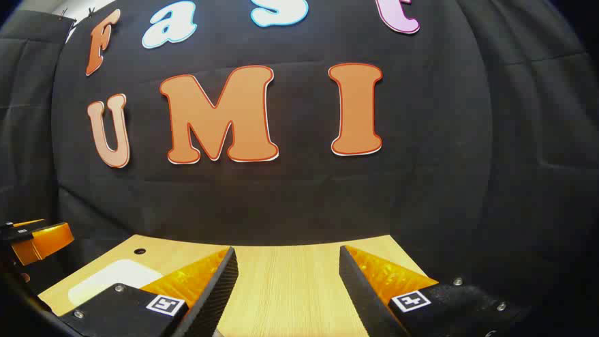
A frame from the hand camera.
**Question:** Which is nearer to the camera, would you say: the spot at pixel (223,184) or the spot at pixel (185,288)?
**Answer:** spot at pixel (185,288)

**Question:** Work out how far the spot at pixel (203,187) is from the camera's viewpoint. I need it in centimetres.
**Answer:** 66

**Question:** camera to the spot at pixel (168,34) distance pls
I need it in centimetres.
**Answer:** 49

